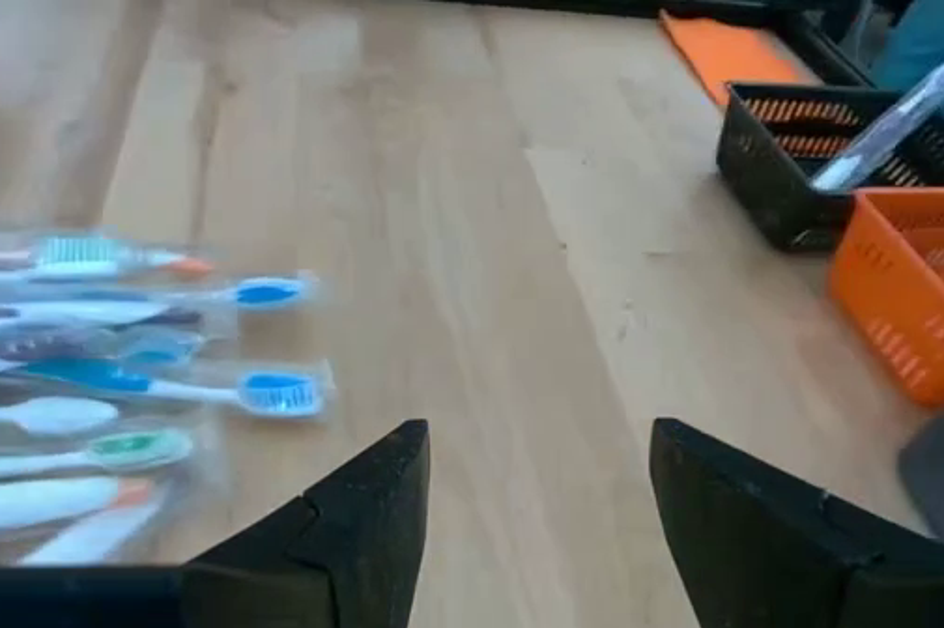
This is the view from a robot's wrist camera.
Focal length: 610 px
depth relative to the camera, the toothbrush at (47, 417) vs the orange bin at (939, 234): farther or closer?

Closer

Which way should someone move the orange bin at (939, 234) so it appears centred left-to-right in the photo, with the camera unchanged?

Left

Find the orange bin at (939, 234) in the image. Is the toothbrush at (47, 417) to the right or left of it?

Left

